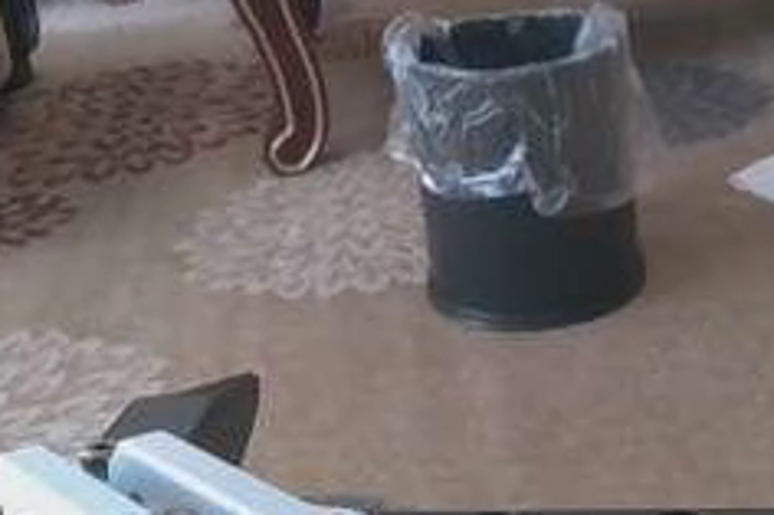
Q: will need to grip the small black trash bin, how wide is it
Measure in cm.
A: 20.3 cm.
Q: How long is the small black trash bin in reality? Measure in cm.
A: 33.5 cm.
